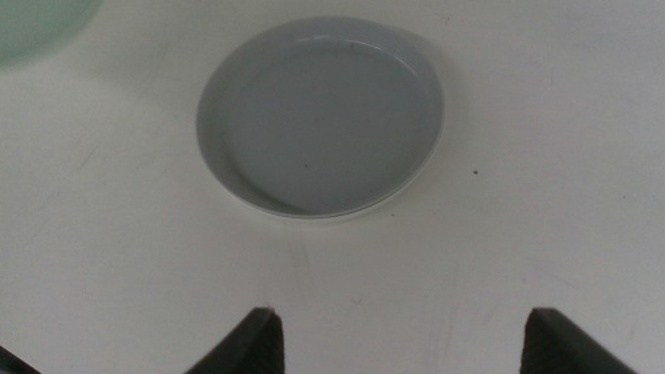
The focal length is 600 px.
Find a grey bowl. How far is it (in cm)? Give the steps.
Position in the image: (321, 114)
Opposite edges: (197, 117), (441, 117)
Apparent size = 441 - 197 = 244 px
Actual size ~ 18.3 cm
Depth = focal length * actual size / apparent size = 600 * 18.3 / 244 = 45.0 cm
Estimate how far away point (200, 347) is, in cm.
38.7
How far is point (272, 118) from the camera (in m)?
0.47
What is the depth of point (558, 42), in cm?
48.6
